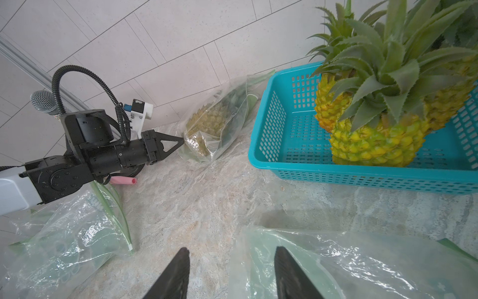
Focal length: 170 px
Q: sideways move needed to align with the teal basket at x=289, y=148? No need to be exact. Spell it out.
A: six inches right
Q: How far must you still advance to be level with the teal basket at x=289, y=148? No need to be exact. Spell it out.
A: thirteen inches
